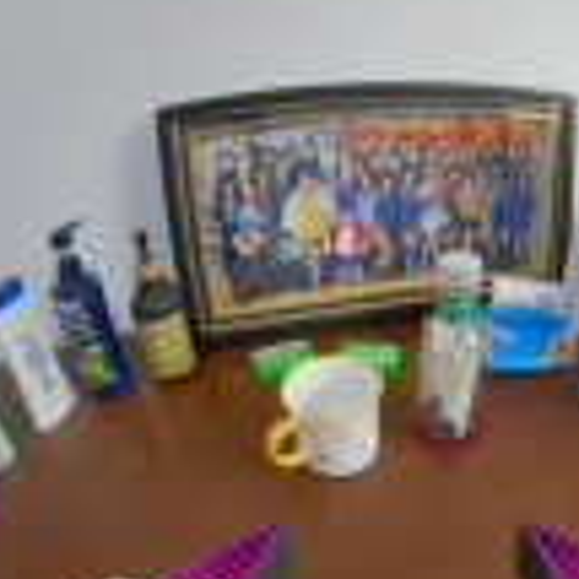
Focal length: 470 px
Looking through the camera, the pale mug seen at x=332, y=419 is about 40 cm away.
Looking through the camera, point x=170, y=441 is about 53 cm away.
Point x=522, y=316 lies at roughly 53 cm from the camera.
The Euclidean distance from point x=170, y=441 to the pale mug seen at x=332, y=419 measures 23 cm.
